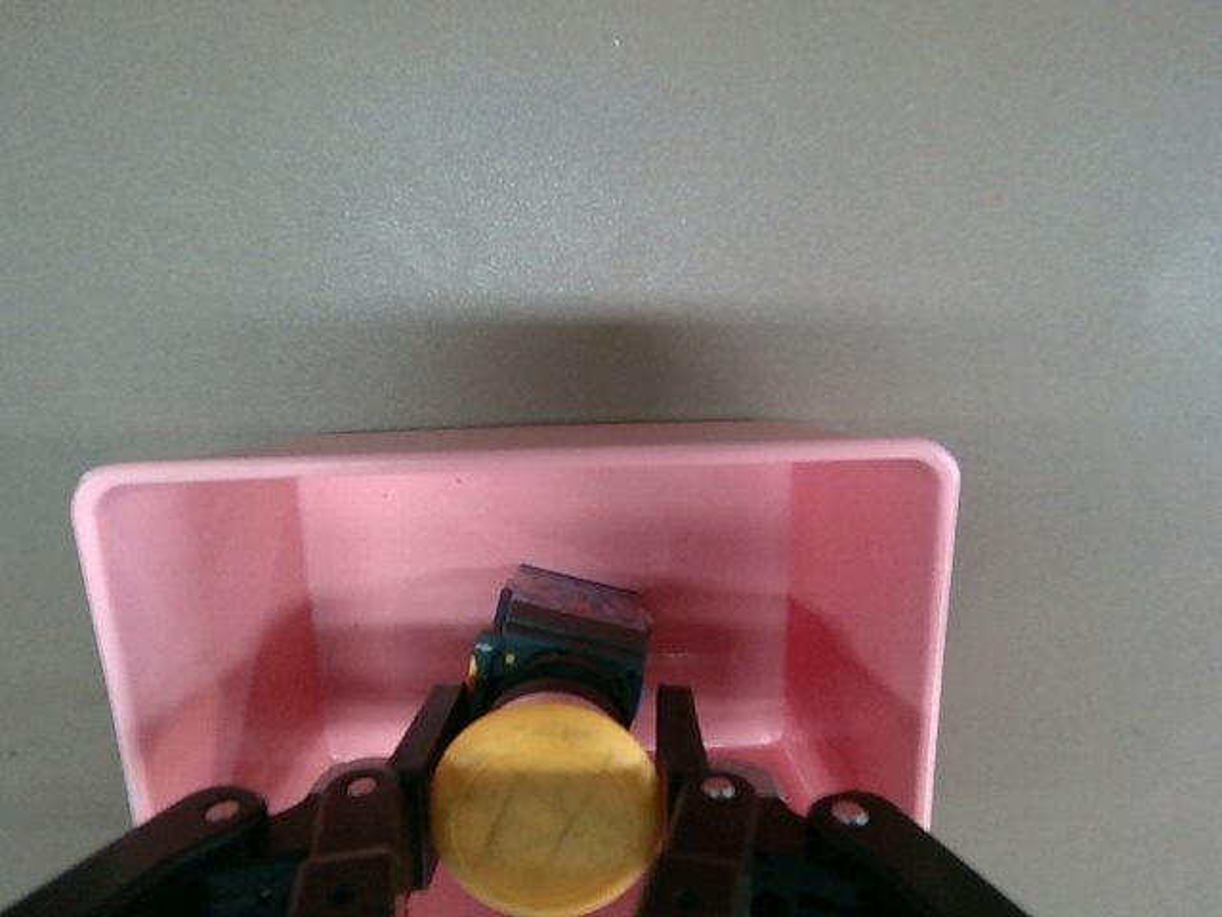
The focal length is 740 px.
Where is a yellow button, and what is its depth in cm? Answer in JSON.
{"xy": [545, 788], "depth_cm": 12.2}
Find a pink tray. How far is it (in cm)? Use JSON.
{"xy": [287, 593], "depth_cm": 18.1}
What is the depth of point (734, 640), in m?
0.204
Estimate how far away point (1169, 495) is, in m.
0.203
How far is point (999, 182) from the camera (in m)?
0.184
